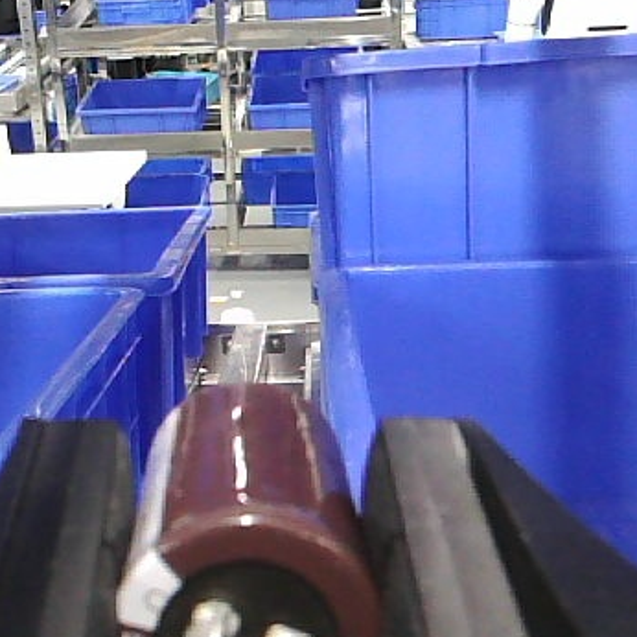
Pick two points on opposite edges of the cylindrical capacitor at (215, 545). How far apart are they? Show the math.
Real span: about 2.5 cm
Endpoints: (131, 545), (361, 545)
Span in the image = 361 - 131 = 230 px
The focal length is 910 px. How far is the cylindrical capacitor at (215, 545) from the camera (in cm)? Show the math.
Distance = focal length * real span / span in the image = 910 * 2.5 / 230 = 9.9 cm
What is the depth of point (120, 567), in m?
0.094
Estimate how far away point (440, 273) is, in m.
0.586
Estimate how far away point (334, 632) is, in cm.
9.5
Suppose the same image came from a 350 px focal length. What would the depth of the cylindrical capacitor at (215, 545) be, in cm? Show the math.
Distance = focal length * real span / span in the image = 350 * 2.5 / 230 = 3.8 cm
